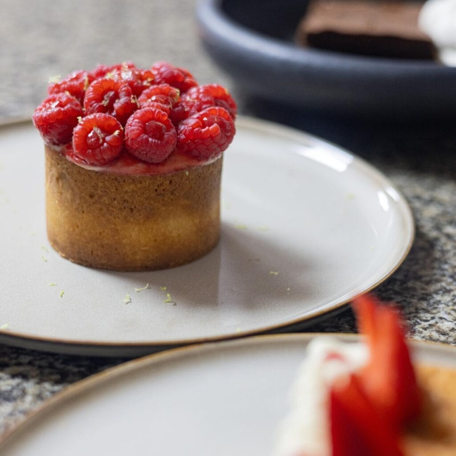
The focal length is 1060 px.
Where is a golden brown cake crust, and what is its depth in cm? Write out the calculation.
Location: (131, 214)
Edges: (46, 210), (218, 219)
Size in the image = sqrt((218 - 46)^2 + (219 - 210)^2) = 172 px
Real size: about 6.8 cm
Depth = focal length * real size / size in the image = 1060 * 6.8 / 172 = 41.9 cm
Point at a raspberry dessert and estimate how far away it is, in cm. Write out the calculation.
Location: (133, 166)
Edges: (124, 270), (142, 69)
Size in the image = sqrt((142 - 124)^2 + (270 - 69)^2) = 202 px
Real size: about 7.9 cm
Depth = focal length * real size / size in the image = 1060 * 7.9 / 202 = 41.5 cm
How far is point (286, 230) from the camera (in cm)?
45.3
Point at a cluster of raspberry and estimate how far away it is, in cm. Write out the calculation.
Location: (135, 114)
Edges: (34, 112), (235, 116)
Size in the image = sqrt((235 - 34)^2 + (116 - 112)^2) = 201 px
Real size: about 7.7 cm
Depth = focal length * real size / size in the image = 1060 * 7.7 / 201 = 40.6 cm
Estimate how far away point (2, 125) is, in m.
0.515
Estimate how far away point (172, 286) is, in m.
0.408
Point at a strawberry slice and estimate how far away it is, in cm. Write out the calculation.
Location: (387, 363)
Edges: (371, 297), (402, 426)
Size in the image = sqrt((402 - 371)^2 + (426 - 297)^2) = 133 px
Real size: about 3.8 cm
Depth = focal length * real size / size in the image = 1060 * 3.8 / 133 = 30.3 cm
